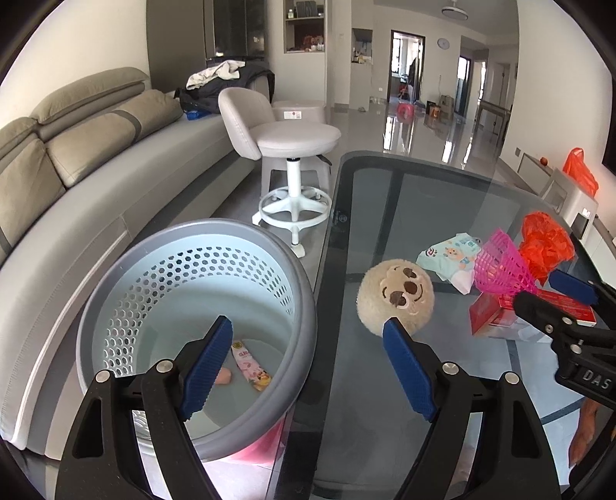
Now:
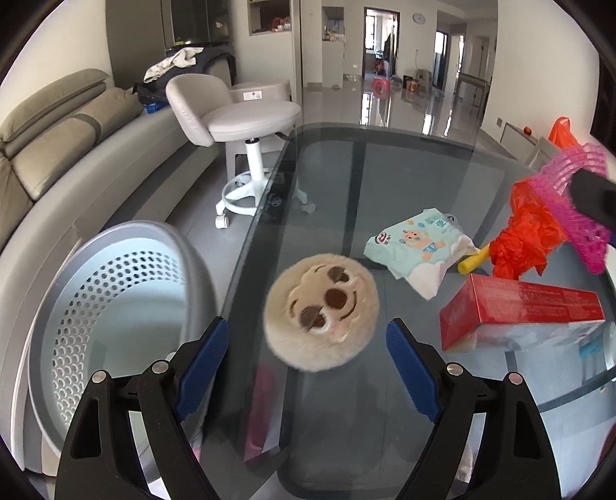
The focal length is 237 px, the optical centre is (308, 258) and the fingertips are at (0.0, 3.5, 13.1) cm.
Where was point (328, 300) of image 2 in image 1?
[406, 288]
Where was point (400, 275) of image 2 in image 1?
[445, 278]
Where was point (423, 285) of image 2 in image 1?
[460, 285]
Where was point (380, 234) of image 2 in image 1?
[429, 249]
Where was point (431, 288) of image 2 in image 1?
[465, 287]
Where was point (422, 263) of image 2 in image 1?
[459, 271]
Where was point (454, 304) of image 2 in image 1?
[480, 301]
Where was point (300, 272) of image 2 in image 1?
[384, 269]
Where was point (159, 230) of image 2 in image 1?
[248, 228]
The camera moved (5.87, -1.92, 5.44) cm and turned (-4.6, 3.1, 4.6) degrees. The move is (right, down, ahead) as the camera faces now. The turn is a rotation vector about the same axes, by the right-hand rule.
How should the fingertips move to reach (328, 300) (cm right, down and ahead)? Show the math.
Match in image 1: (406, 288)
Lens distortion: too large to triangulate
Depth ≈ 12.8 cm
Right of the camera = (x − centre x) × depth / focal length = (328 − 308) × 12.8 / 237 = 1.1 cm
Down from the camera = (y − centre y) × depth / focal length = (300 − 258) × 12.8 / 237 = 2.3 cm
Offset = (right, down, depth) − fingertips = (1.1, 2.3, 12.8) − (0.0, 3.5, 13.1) = (1.1, -1.2, -0.3) cm
Between the fingers? maybe
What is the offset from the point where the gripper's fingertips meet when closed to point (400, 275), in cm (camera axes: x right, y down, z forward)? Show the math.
Match in image 1: (445, 278)
Lens distortion: too large to triangulate
Depth ≈ 15.8 cm
Right of the camera ≈ 6.5 cm
Down from the camera ≈ 1.2 cm
Offset = (right, down, depth) − fingertips = (6.5, 1.2, 15.8) − (0.0, 3.5, 13.1) = (6.5, -2.3, 2.7) cm
Between the fingers? no
